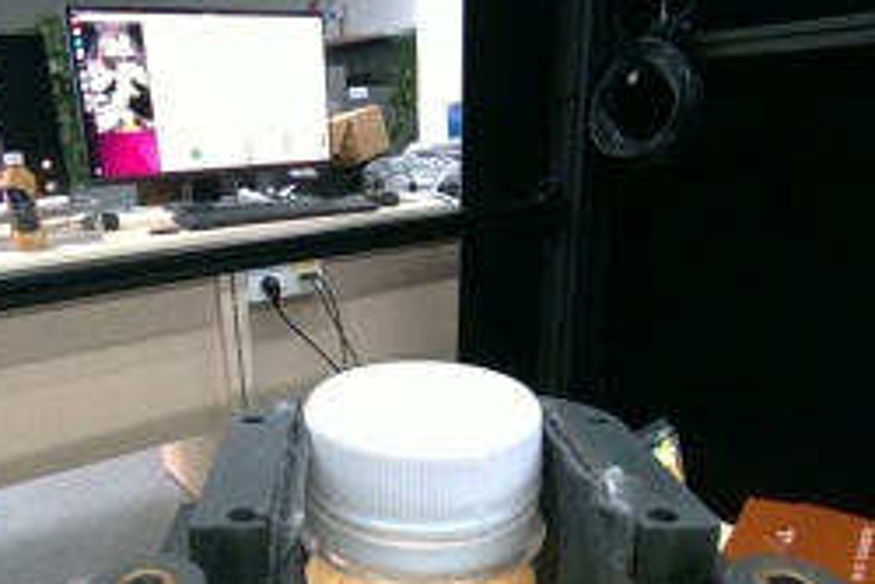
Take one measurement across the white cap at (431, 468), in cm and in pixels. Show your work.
Actual span ≈ 2.8 cm
Endpoints: (309, 468), (540, 468)
Span in the image = 540 - 309 = 231 px
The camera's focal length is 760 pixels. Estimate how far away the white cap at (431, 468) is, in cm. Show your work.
Distance = focal length × actual span / span in the image = 760 × 2.8 / 231 = 9.2 cm
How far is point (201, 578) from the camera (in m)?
0.071
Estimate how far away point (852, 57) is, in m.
0.959
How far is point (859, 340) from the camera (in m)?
1.032
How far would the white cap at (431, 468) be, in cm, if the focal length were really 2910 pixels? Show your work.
Distance = focal length × actual span / span in the image = 2910 × 2.8 / 231 = 35.3 cm
